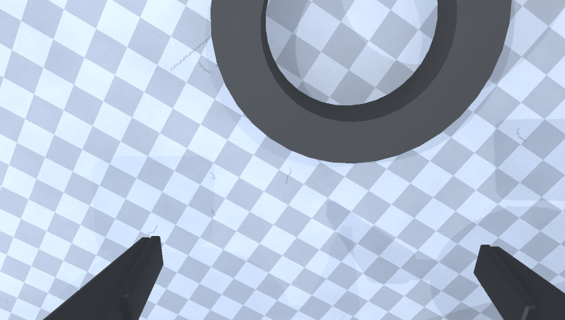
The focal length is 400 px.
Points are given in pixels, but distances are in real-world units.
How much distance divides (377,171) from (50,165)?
17.6cm

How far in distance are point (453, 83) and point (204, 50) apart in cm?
11.1

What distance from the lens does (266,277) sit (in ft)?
0.79

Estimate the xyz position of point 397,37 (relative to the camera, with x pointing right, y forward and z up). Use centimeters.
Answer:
(5.2, 18.0, 5.6)

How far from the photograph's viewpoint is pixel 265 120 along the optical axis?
173 millimetres

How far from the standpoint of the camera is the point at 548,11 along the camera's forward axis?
17.3cm

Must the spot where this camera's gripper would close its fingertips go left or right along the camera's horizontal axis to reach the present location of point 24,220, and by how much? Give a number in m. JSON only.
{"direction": "left", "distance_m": 0.160}

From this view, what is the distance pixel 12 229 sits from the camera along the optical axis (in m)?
0.23

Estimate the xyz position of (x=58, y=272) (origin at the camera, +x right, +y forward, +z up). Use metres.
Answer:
(-0.139, 0.247, -0.070)

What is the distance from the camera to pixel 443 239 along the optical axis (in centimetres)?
22.5

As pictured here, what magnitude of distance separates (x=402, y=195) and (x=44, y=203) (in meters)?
0.20

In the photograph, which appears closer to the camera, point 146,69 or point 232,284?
point 146,69

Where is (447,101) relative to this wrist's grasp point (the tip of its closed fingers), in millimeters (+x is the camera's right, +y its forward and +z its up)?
(59, 57, 50)

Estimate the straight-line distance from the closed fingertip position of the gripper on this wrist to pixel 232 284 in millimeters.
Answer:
151

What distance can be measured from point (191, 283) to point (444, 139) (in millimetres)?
169

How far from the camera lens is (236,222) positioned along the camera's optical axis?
226mm

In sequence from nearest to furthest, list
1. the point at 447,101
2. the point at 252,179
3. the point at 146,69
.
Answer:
1. the point at 447,101
2. the point at 146,69
3. the point at 252,179

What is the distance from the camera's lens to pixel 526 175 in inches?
8.09

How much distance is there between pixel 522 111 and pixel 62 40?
221 millimetres

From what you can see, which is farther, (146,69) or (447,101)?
(146,69)

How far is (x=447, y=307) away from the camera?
0.24 metres

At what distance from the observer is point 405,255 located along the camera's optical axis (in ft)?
0.76

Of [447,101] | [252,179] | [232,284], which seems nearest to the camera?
[447,101]

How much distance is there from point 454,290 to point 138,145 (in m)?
0.20

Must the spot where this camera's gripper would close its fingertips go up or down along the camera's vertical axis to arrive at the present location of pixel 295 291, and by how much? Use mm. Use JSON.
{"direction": "down", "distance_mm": 55}

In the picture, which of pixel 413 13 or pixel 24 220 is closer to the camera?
pixel 413 13

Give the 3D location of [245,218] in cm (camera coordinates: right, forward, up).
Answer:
(-2.1, 22.4, -3.3)
